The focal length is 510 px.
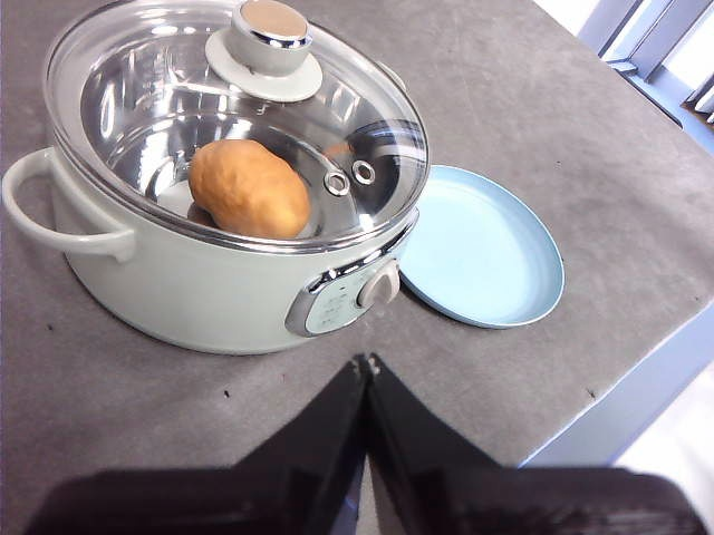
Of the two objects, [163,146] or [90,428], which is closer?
[90,428]

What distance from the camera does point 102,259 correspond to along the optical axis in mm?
290

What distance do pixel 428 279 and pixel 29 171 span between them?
315mm

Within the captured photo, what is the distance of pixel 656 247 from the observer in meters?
0.63

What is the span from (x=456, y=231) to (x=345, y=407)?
437mm

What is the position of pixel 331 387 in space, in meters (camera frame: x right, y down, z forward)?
(-0.007, 0.026, 0.109)

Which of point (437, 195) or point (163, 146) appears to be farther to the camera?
point (437, 195)

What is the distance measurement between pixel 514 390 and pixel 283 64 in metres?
0.31

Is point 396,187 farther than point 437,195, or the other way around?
point 437,195

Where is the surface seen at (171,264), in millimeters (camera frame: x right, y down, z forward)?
(-103, -2, 269)

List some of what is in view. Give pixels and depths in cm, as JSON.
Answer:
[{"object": "golden-brown potato", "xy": [249, 187], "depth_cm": 33.0}, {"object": "plate", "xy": [481, 250], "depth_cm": 51.5}, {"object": "steamer", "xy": [223, 269], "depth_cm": 26.7}]

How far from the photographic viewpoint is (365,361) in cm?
12.4

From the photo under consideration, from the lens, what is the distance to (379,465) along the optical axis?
0.10 meters

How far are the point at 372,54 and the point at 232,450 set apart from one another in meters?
0.55

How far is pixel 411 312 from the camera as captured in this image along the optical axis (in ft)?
1.45

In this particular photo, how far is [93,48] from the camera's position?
30.7 cm

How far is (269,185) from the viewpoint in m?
0.33

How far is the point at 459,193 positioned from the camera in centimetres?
55.5
